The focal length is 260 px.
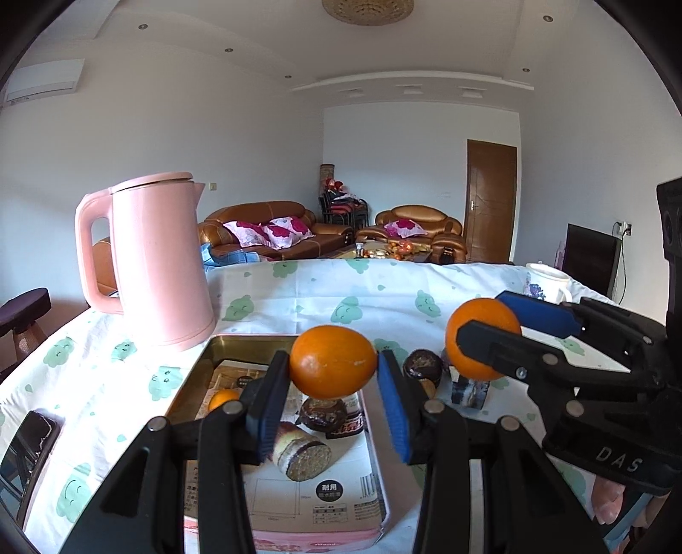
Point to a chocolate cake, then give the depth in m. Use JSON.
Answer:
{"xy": [421, 366], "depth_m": 0.250}

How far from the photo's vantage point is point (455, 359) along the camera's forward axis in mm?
120

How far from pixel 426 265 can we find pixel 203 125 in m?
2.938

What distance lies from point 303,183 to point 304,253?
2005mm

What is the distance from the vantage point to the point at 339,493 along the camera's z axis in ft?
0.466

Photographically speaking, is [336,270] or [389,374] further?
[336,270]

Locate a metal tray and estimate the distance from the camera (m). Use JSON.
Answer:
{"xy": [239, 341], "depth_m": 0.265}

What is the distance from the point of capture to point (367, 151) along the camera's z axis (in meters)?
4.093

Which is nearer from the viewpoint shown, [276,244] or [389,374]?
[389,374]

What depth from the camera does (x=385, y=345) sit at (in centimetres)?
33.1

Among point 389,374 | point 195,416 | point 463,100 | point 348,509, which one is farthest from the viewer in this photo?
point 463,100

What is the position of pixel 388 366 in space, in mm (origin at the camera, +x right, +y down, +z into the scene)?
(23, 31, 102)

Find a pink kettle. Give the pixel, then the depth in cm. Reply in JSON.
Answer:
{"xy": [157, 264], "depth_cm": 26.4}

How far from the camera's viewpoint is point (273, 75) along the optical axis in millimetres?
2718

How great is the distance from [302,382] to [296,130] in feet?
14.586

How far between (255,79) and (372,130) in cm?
221.5

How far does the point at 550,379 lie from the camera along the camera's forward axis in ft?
0.213

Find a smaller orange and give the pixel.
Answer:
(222,398)

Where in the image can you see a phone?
(25, 451)

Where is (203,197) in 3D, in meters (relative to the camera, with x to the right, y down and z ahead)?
(-1.432, -1.036, 2.469)

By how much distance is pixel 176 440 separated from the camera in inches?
2.41

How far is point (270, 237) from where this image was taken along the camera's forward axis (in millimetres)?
2605

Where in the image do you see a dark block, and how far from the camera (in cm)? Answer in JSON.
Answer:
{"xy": [469, 391], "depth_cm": 20.4}
